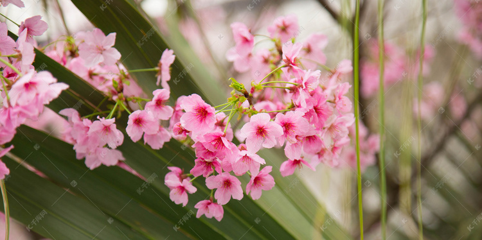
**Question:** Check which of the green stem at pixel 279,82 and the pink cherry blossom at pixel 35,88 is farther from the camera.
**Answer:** The green stem

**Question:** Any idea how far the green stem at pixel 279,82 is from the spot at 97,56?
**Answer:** 15.4 cm

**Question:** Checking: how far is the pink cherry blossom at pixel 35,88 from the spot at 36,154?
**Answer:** 12.4 cm

